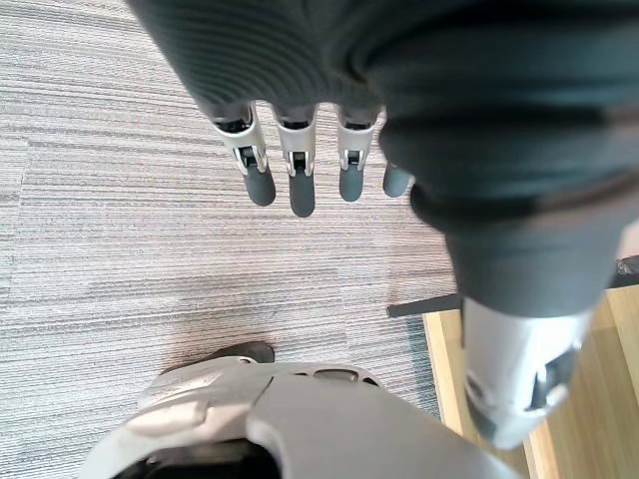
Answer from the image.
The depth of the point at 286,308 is 562 mm.
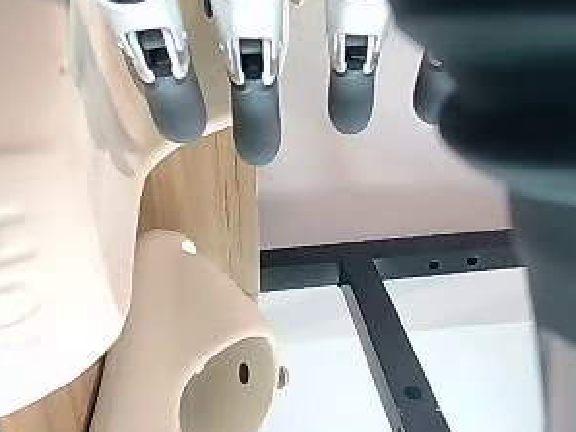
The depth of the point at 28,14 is 76 mm.
